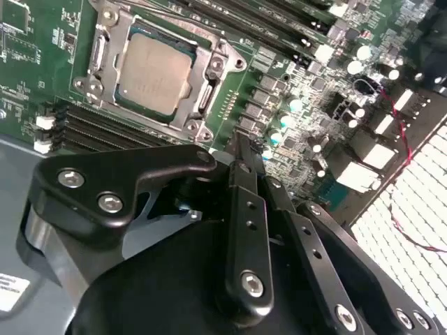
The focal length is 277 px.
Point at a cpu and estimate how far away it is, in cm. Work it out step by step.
Pixel: (155, 72)
Endpoints: (124, 62), (188, 89)
Apparent size = √((188 − 124)² + (89 − 62)²) = 69 px
True size ≈ 4.4 cm
Distance from the camera = focal length × true size / apparent size = 277 × 4.4 / 69 = 17.7 cm
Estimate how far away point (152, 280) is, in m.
0.061
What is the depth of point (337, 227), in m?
0.110
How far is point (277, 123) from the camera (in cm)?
19.6
